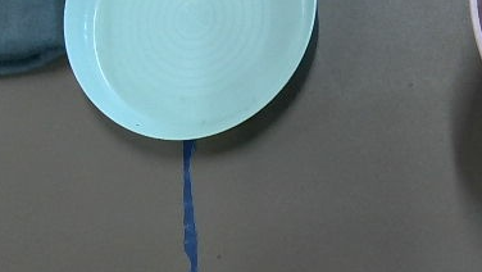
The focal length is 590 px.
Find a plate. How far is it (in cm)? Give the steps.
Position in the image: (191, 0)
Edge pixels: (64, 22), (313, 22)
Span in pixels = 313 - 64 = 249 px
Real span: about 18.3 cm
Depth = focal length * real span / span in pixels = 590 * 18.3 / 249 = 43.4 cm
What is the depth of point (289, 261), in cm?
40.3
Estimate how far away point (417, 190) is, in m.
0.39
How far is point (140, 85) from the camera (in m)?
0.43
